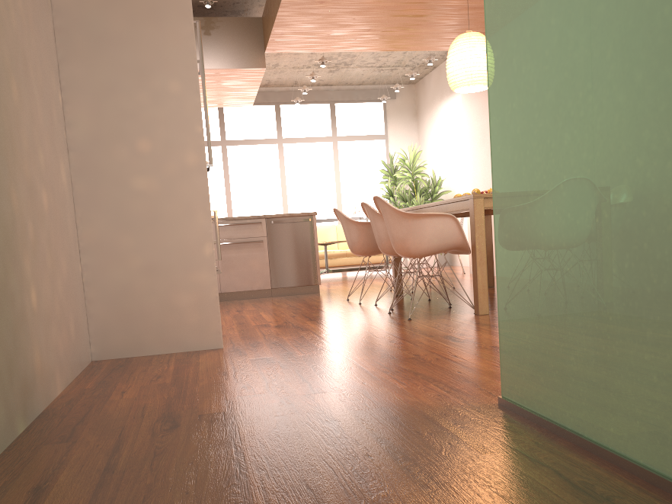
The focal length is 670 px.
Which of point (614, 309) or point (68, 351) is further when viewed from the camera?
point (68, 351)

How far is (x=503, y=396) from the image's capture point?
2143 mm

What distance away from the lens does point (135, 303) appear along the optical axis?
376 cm

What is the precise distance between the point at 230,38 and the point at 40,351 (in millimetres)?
6100

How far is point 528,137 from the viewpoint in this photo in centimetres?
190

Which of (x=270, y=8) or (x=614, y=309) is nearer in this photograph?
(x=614, y=309)

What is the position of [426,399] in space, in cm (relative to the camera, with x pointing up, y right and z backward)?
(-51, 31, -229)

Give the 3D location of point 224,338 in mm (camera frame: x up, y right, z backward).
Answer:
(-552, -715, -4285)

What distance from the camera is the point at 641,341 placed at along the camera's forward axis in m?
1.44

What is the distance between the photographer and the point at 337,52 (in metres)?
10.6

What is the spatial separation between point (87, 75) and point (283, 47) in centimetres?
451

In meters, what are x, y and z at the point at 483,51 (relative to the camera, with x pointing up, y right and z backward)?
(1.63, 1.21, -5.65)

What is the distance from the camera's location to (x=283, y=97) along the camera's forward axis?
12529 mm

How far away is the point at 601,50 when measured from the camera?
154 cm

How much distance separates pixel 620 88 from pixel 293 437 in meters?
1.26

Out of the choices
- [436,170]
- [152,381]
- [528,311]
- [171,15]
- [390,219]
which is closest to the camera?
[528,311]

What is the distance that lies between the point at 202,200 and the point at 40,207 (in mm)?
1065

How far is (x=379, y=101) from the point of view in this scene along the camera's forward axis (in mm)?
12915

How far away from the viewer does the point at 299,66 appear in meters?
11.2

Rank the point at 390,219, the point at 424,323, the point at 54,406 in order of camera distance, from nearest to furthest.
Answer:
the point at 54,406 → the point at 424,323 → the point at 390,219

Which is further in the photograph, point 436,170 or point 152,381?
point 436,170

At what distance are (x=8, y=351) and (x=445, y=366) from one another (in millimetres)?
1684

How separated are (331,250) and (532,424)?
9.01 metres
